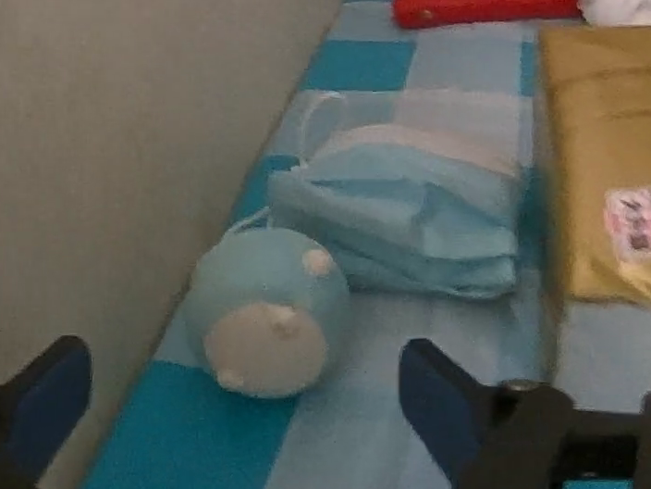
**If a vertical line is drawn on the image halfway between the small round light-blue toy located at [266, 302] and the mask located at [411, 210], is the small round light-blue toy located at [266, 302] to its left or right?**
left

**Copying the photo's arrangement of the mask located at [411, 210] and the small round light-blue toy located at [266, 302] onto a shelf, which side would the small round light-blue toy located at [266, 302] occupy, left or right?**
left

